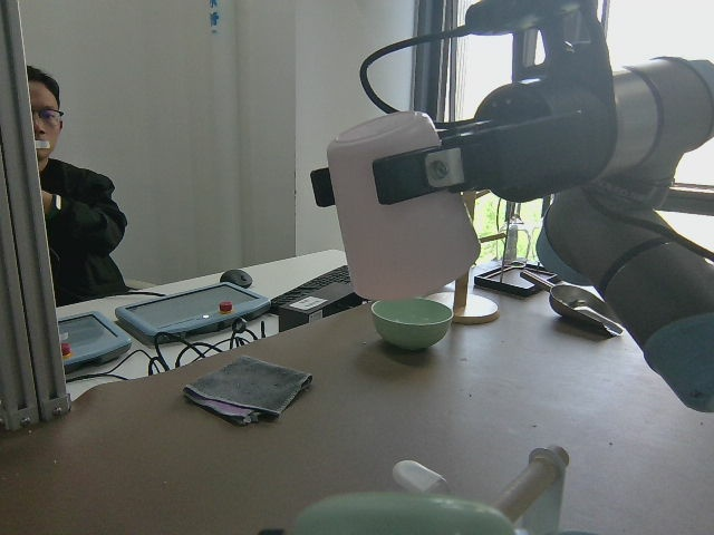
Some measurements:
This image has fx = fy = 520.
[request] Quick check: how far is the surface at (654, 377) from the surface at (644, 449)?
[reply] ~21.6 cm
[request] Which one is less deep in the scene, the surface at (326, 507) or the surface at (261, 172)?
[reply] the surface at (326, 507)
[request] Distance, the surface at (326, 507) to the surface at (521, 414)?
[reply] ~58.3 cm
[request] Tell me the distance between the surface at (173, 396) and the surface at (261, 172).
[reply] ~209.8 cm
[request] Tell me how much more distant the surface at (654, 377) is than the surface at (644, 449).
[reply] ~17.8 cm
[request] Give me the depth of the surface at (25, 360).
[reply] ~56.8 cm
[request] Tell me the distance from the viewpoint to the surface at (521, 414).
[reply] ~64.6 cm
